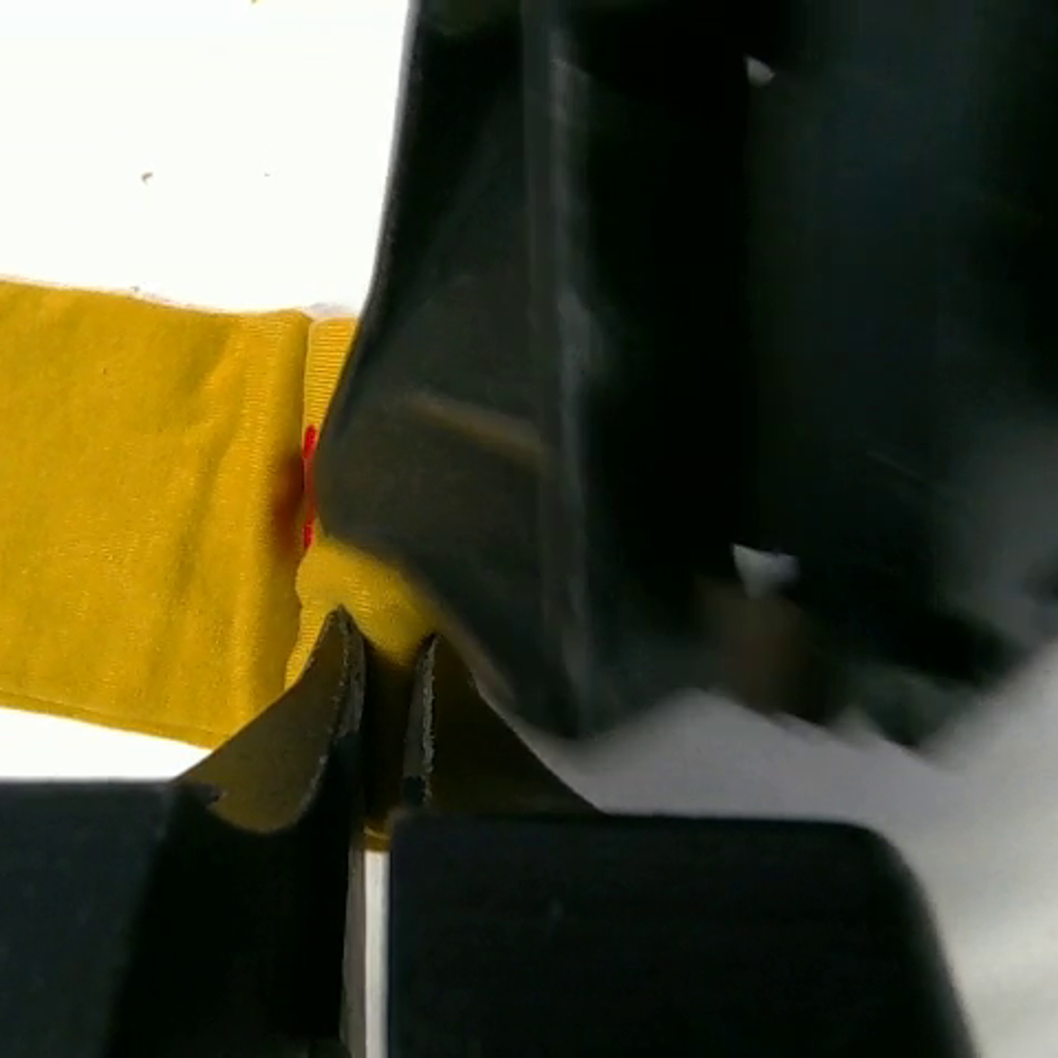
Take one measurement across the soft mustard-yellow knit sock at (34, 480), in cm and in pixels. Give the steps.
Actual span ≈ 8.4 cm
Endpoints: (11, 704), (55, 289)
Span in the image = √((55 − 11)² + (704 − 289)²) = 417 px
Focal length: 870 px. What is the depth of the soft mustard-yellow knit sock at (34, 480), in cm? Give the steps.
Depth = focal length × actual span / span in the image = 870 × 8.4 / 417 = 17.5 cm
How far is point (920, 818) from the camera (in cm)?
16.1
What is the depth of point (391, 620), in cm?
13.0
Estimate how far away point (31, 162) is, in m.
0.18
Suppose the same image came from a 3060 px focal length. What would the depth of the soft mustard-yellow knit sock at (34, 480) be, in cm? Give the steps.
Depth = focal length × actual span / span in the image = 3060 × 8.4 / 417 = 61.6 cm
